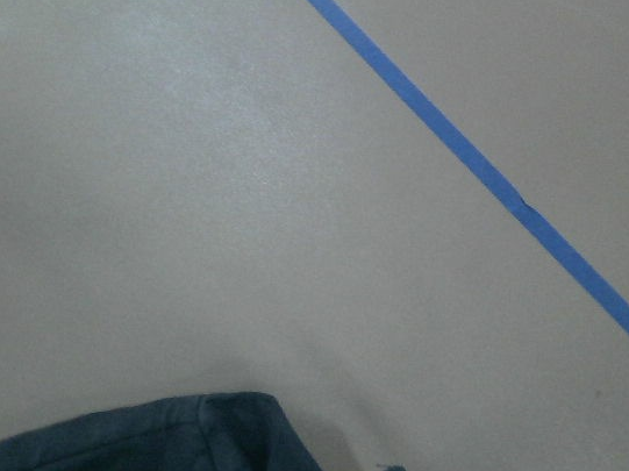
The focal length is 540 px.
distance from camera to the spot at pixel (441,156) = 265 mm
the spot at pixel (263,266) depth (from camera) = 251 mm
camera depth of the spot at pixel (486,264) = 251 mm
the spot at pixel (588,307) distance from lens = 246 mm
